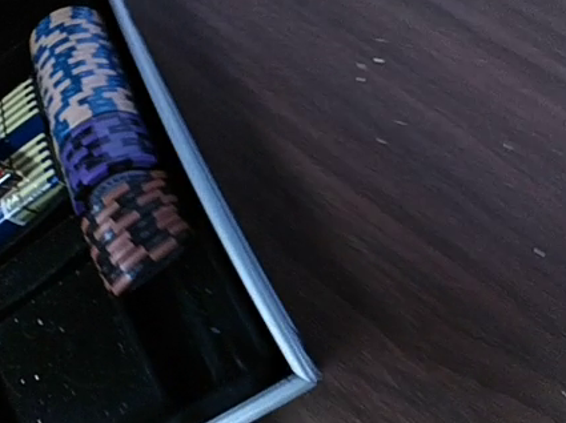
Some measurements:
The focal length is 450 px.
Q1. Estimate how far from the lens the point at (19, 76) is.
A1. ~18.5cm

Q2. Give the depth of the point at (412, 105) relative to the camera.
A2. ~18.2cm

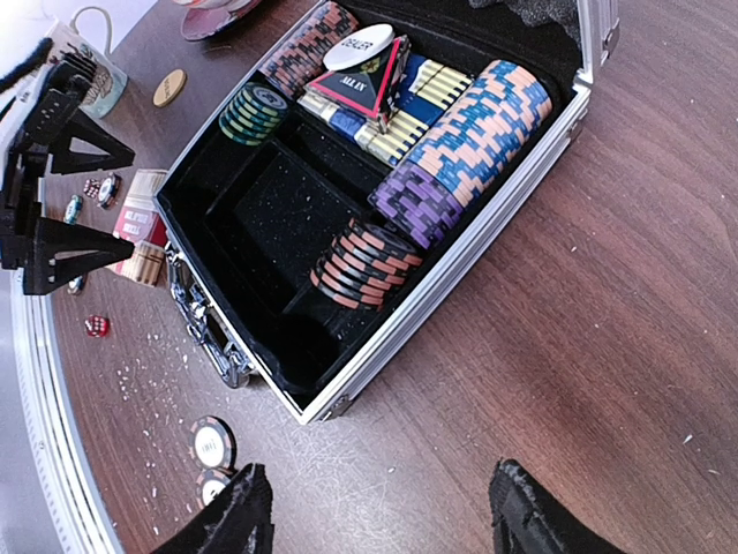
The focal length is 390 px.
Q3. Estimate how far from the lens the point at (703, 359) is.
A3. ~13.2cm

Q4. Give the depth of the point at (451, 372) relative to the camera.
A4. ~17.8cm

